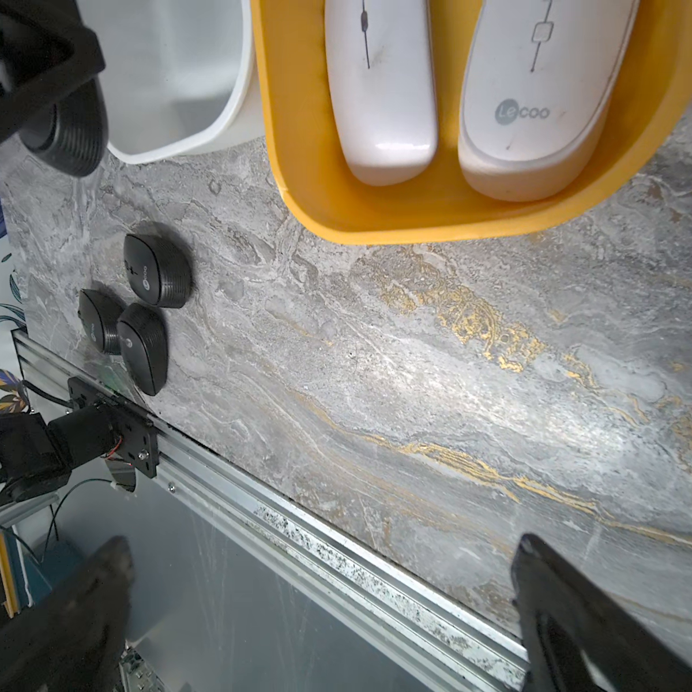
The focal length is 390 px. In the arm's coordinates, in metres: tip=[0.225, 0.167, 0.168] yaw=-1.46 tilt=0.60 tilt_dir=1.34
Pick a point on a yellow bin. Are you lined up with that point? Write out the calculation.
Yellow bin: at (334, 207)
Spot straight below the gripper: (481, 364)
Offset right in the picture ≈ -0.070 m
Offset up in the picture ≈ 0.081 m
Picture right, in the arm's axes = (cos(yaw), sin(yaw)) = (cos(-1.46), sin(-1.46)) = (0.111, -0.994)
Picture up, in the arm's axes = (-sin(yaw), cos(yaw)) = (0.994, 0.111)
Move = offset right × picture right + offset up × picture up = -0.070 × (0.111, -0.994) + 0.081 × (0.994, 0.111) = (0.073, 0.079) m
Goal = tip + move = (0.225, 0.167) + (0.073, 0.079) = (0.298, 0.246) m
Length of the move = √(0.073² + 0.079²) = 0.108 m
Lined up (within 0.02 m)? 0.108 ≥ 0.02, so no
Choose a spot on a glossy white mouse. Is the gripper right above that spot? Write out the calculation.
Glossy white mouse: at (546, 46)
Spot straight below the gripper: (481, 364)
Offset right in the picture ≈ 0.019 m
Offset up in the picture ≈ 0.135 m
Picture right, in the arm's axes = (cos(yaw), sin(yaw)) = (cos(-1.46), sin(-1.46)) = (0.111, -0.994)
Picture up, in the arm's axes = (-sin(yaw), cos(yaw)) = (0.994, 0.111)
Move = offset right × picture right + offset up × picture up = 0.019 × (0.111, -0.994) + 0.135 × (0.994, 0.111) = (0.136, -0.004) m
Goal = tip + move = (0.225, 0.167) + (0.136, -0.004) = (0.361, 0.163) m
Length of the move = √(0.136² + (-0.004)²) = 0.136 m
Lined up (within 0.02 m)? 0.136 ≥ 0.02, so no
